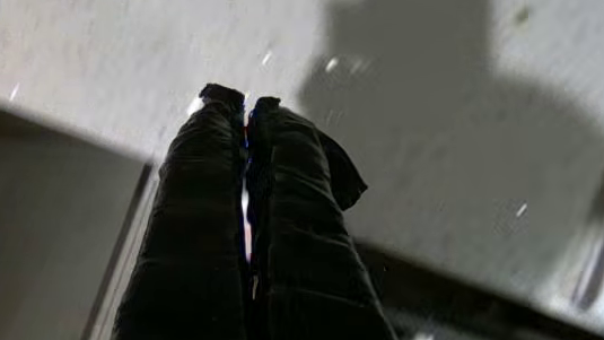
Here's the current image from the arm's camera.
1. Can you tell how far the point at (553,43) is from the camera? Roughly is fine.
32 centimetres
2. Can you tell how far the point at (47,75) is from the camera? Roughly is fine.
33 centimetres
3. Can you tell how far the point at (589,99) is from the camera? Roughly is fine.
32 centimetres
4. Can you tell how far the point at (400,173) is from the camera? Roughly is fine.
33 centimetres
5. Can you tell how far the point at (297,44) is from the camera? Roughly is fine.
33 centimetres
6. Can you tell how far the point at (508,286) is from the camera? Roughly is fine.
33 centimetres
